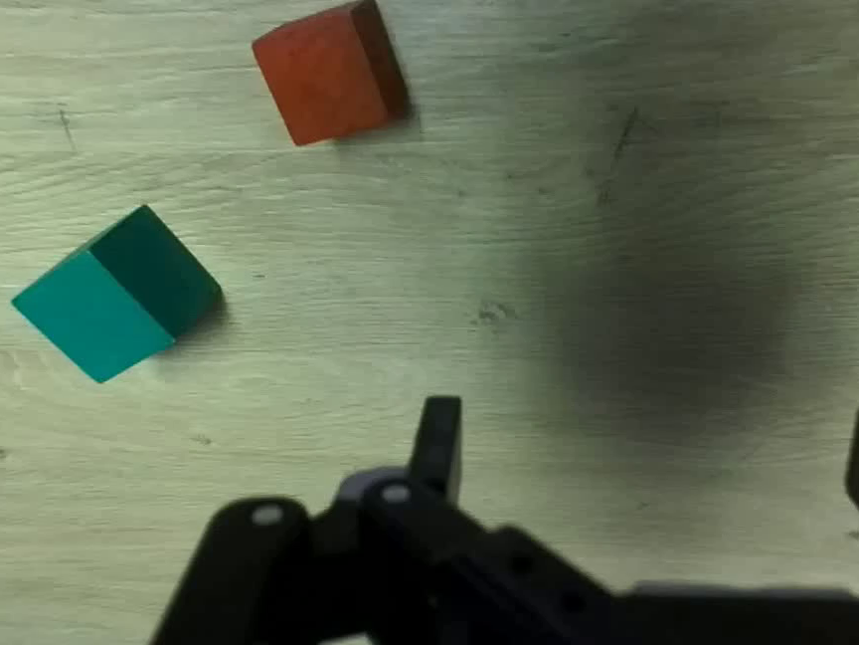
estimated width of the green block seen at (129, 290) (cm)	6.9
